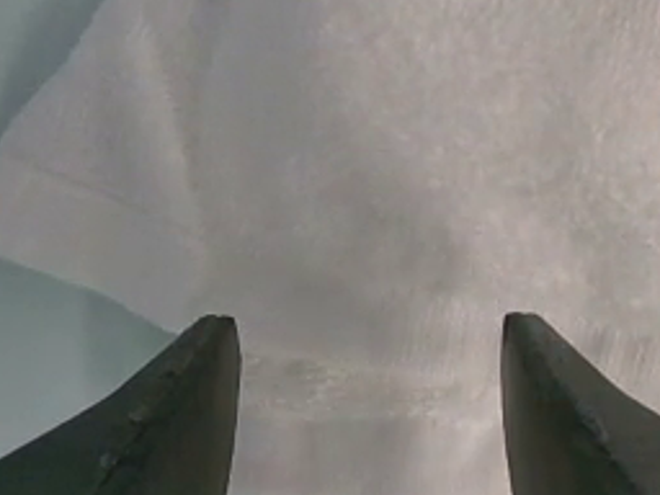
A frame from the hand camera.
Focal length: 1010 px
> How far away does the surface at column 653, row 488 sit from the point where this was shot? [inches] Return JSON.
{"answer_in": 3.3}
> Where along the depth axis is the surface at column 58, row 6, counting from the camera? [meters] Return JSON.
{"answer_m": 0.187}
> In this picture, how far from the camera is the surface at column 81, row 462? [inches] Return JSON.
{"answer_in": 3.6}
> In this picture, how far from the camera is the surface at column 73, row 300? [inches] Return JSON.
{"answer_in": 7.7}
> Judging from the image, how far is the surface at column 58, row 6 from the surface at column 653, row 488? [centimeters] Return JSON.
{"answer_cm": 14.5}
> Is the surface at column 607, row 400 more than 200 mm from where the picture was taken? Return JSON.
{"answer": false}
